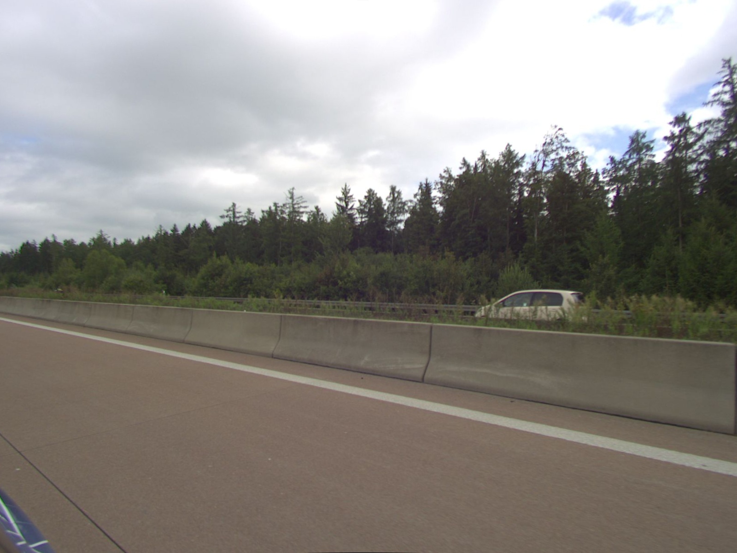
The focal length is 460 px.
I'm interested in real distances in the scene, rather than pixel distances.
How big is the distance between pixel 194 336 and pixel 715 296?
119 ft

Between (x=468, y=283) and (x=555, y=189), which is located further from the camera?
(x=555, y=189)

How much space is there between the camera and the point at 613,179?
65593 mm

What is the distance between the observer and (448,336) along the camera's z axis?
6.46 m

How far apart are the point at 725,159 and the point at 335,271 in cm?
5508

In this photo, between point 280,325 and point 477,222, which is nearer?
point 280,325

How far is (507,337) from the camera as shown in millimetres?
5912

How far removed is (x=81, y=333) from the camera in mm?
13610

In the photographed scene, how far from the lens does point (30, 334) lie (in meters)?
13.7

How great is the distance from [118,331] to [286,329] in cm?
771

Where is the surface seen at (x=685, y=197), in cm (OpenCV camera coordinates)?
(3930, -950, 5712)

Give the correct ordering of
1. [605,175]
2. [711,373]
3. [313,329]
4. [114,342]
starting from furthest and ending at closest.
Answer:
1. [605,175]
2. [114,342]
3. [313,329]
4. [711,373]

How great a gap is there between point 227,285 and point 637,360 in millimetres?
71207

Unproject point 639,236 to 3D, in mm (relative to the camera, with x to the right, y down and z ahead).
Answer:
(41618, -5949, 70885)

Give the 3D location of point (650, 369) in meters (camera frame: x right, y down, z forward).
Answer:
(2.96, 0.95, 4.84)

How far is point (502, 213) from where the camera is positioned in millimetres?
72981

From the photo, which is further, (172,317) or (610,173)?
(610,173)

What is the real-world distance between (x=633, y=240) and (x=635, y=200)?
9.12 meters

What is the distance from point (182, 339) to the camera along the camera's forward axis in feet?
36.8

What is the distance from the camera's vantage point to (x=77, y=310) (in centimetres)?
1684

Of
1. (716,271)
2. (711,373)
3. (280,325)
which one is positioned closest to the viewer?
(711,373)

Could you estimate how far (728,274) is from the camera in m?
32.1

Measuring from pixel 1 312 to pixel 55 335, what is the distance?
15075mm
